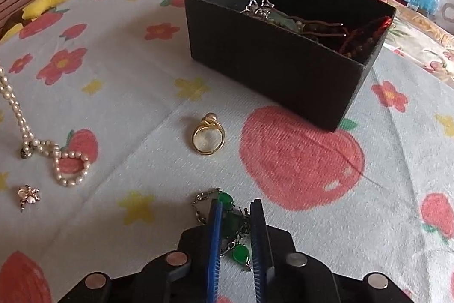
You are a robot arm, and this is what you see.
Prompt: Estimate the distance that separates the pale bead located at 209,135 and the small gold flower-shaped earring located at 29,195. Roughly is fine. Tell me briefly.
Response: About 0.12 m apart.

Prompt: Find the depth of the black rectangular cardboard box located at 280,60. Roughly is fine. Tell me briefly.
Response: Depth: 0.15 m.

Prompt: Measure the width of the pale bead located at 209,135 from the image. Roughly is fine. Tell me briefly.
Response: Somewhere near 0.02 m.

